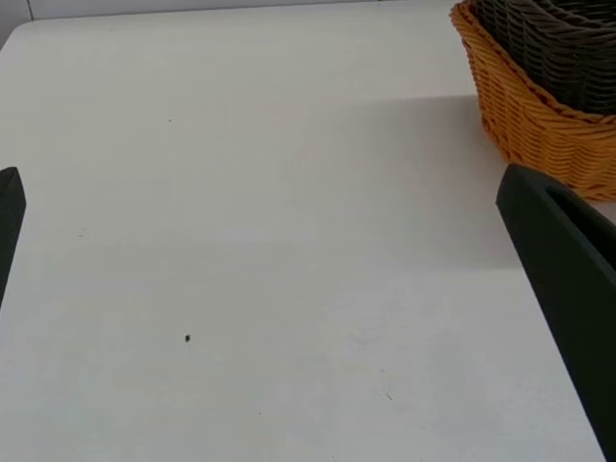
(1) Answer this for the image: point (290, 231) closer to the camera than point (27, 336)? Write 1 for yes and 0 for no.
Solution: 0
(2) Is point (119, 161) nearer to the point the photo was taken from than point (270, 277)? Write 1 for yes and 0 for no.
Solution: 0
(3) For this photo, is point (444, 317) or point (545, 238) closer to the camera? Reply in plain English.
Solution: point (545, 238)
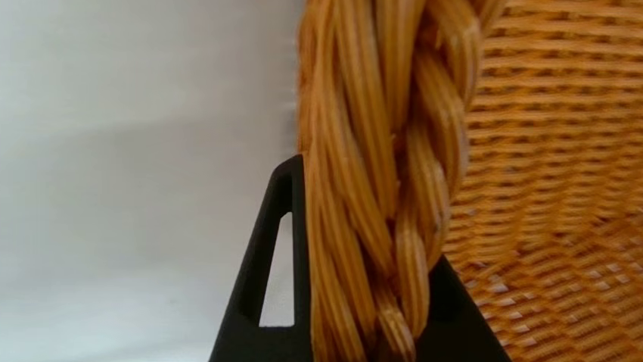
(4) Answer this for the image: point (209, 320) closer to the camera than point (65, 276)? Write 1 for yes and 0 for no.
Solution: 0
(5) Is point (327, 295) nearer to the point the photo was taken from than point (94, 42)? Write 1 for yes and 0 for no.
Solution: 1
